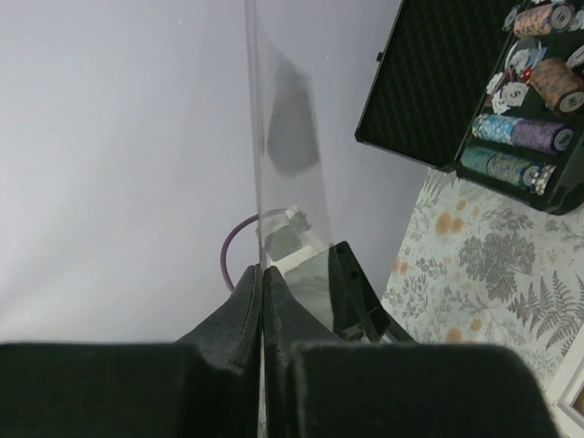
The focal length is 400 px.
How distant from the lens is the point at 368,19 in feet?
2.75

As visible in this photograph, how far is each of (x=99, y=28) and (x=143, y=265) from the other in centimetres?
49.1

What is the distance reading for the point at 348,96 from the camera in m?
0.86

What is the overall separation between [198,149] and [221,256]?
0.801 feet

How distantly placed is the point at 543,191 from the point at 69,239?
85.7cm

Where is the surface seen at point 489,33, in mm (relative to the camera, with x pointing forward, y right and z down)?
(672, 325, -306)

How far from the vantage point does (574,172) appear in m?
0.49

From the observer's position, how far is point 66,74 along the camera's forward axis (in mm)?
752

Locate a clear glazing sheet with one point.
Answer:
(286,137)

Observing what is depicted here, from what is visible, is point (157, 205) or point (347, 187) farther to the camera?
point (347, 187)

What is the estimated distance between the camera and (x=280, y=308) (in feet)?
0.32

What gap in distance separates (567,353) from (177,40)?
0.81m

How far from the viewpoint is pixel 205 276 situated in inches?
35.15

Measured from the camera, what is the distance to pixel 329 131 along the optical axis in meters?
0.87

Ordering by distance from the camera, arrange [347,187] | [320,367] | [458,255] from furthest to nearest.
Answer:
[347,187], [458,255], [320,367]

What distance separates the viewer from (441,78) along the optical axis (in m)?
0.72

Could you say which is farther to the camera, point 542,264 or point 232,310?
point 542,264

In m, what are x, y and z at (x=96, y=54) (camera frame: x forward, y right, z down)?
(0.754, -0.387, -0.326)
